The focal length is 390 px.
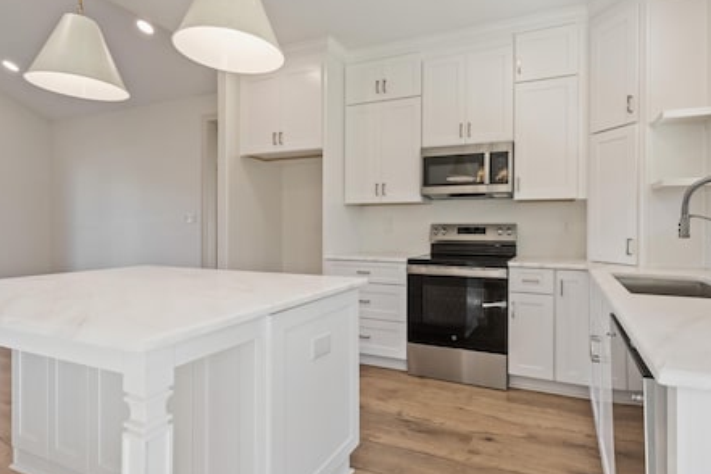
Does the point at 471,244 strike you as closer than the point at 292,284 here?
No

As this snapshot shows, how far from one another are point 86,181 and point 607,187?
6.68 m

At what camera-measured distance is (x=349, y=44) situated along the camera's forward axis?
3482mm

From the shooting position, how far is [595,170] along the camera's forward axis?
8.33 feet

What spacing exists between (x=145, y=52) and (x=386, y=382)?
4200 millimetres

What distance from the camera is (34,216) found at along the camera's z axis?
254 inches

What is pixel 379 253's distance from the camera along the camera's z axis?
3.65m

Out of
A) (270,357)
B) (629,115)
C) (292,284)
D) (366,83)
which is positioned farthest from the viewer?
(366,83)

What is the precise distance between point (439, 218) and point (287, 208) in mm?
1806

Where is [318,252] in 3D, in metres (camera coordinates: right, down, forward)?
(-0.36, 0.15, 4.39)

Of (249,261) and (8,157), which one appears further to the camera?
(8,157)

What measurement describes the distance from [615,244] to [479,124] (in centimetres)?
137

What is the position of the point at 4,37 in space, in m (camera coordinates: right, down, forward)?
(-3.82, -2.23, 4.83)

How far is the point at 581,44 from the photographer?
2593 mm

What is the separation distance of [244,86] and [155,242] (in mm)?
2664

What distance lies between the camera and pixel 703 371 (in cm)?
59

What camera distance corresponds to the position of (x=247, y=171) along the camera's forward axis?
13.4ft

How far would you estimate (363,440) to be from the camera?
87.3 inches

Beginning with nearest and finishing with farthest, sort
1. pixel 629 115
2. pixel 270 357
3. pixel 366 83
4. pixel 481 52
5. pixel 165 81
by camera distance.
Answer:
1. pixel 270 357
2. pixel 629 115
3. pixel 481 52
4. pixel 366 83
5. pixel 165 81

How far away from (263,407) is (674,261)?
236cm

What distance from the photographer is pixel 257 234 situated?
4.21 meters

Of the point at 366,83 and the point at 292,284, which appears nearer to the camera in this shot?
the point at 292,284

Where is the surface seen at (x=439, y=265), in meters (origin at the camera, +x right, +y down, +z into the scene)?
(0.66, 0.21, 2.93)
